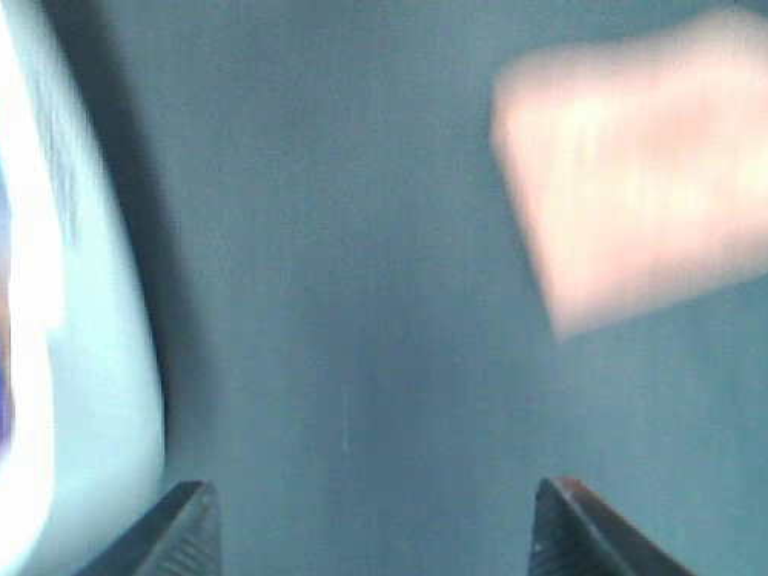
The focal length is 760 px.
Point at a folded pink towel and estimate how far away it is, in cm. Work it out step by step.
Location: (662, 162)
Edge pixels: (632, 38), (714, 289)
Apparent span = √((714 - 632)² + (289 - 38)²) = 264 px
Physical span ≈ 16.2 cm
Depth = focal length × physical span / apparent span = 760 × 16.2 / 264 = 46.6 cm
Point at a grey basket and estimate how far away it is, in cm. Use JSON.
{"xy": [86, 384], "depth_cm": 31.0}
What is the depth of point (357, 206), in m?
0.45
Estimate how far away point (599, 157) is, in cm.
45.8
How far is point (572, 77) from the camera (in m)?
0.47
